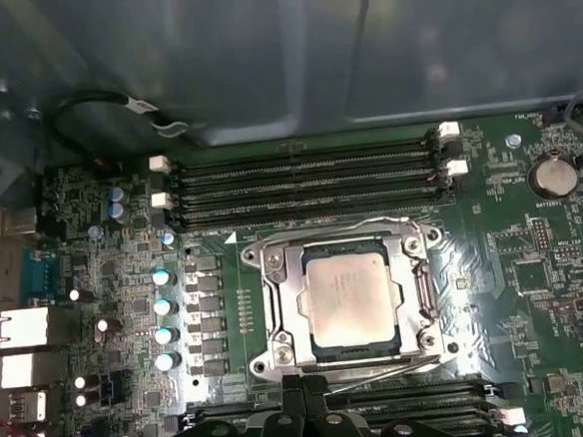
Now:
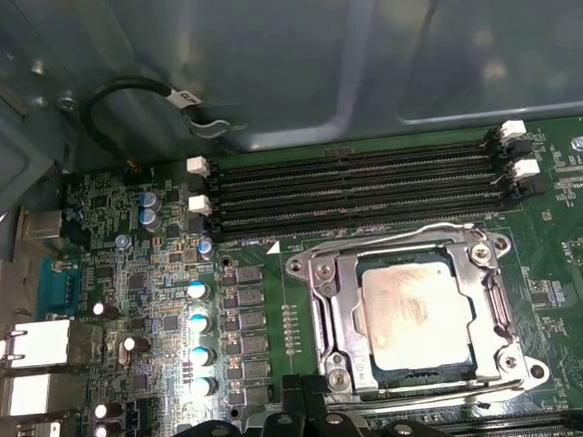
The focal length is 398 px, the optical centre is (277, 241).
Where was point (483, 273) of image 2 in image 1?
[414, 263]
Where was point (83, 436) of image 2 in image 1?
[67, 402]
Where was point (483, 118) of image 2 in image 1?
[426, 115]
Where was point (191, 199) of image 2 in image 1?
[153, 196]
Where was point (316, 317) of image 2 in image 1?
[266, 301]
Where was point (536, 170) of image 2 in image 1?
[465, 170]
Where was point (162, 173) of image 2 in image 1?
[129, 167]
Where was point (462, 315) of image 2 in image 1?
[392, 300]
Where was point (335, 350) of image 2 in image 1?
[282, 330]
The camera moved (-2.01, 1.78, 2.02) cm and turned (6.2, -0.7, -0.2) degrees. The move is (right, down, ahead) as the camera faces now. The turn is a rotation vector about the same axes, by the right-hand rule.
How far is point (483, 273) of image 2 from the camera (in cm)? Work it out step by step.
In image 1: (414, 263)
Lens distortion: small
With the camera's turn undone = (414, 263) rotated by (-6.2, 0.7, 0.2) degrees = (421, 307)
Disparity in x = 421 − 483 = -62 px
Pixels from centre = 421 − 277 = 144 px
Depth = (focal length × move right − pixels from centre × move ahead) ÷ disparity = (398 × (-2.01) − 144 × 2.02) ÷ (-62) = (-799.98 − 290.88) ÷ (-62) = -1090.86 ÷ (-62) = 17.6 cm
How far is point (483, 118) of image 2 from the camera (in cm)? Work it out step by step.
In image 1: (426, 115)
Lens distortion: small
With the camera's turn undone = (426, 115) rotated by (-6.2, 0.7, 0.2) degrees = (428, 161)
Disparity in x = 428 − 483 = -55 px
Pixels from centre = 428 − 277 = 151 px
Depth = (focal length × move right − pixels from centre × move ahead) ÷ disparity = (398 × (-2.01) − 151 × 2.02) ÷ (-55) = (-799.98 − 305.02) ÷ (-55) = -1105 ÷ (-55) = 20.1 cm
